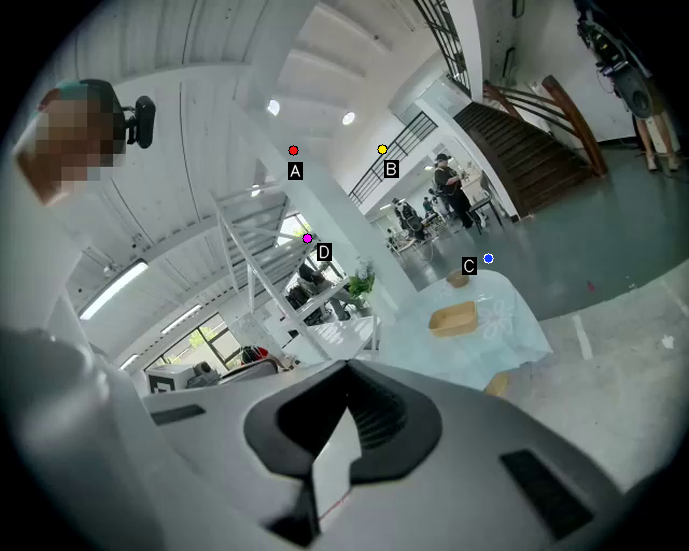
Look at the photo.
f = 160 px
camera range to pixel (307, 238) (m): 1.05
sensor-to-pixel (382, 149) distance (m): 4.69
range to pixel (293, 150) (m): 0.89
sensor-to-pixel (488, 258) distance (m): 1.50
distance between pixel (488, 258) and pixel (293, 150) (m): 2.14
